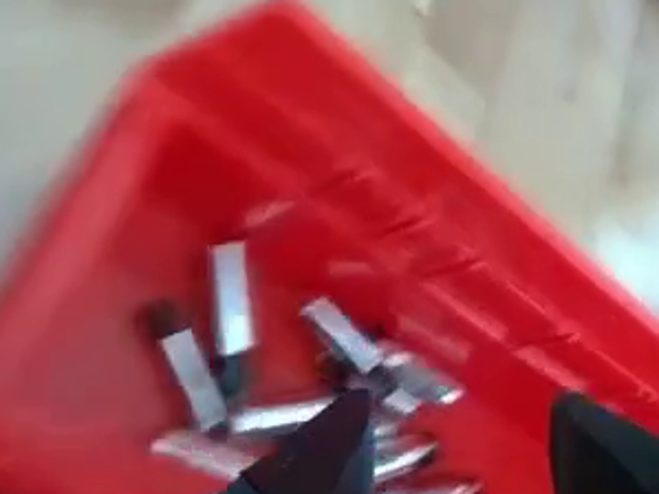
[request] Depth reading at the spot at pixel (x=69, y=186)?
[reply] 0.190 m.
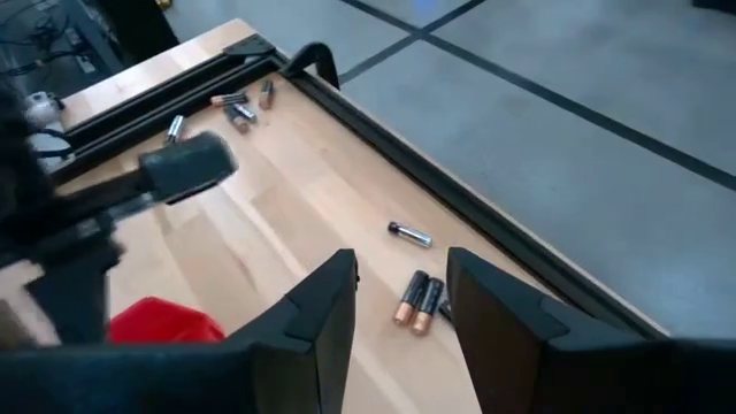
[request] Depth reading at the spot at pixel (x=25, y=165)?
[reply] 0.136 m.
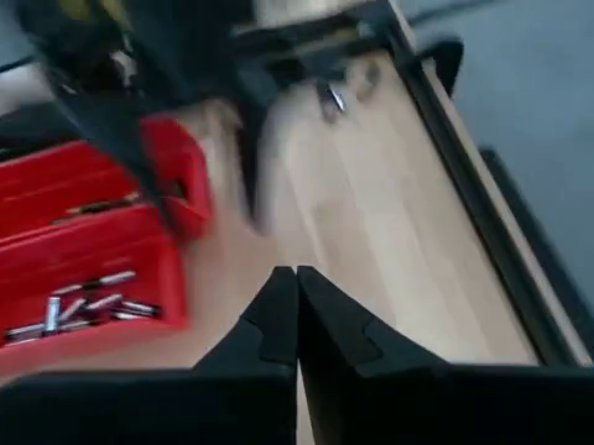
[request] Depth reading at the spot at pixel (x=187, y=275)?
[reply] 0.423 m.
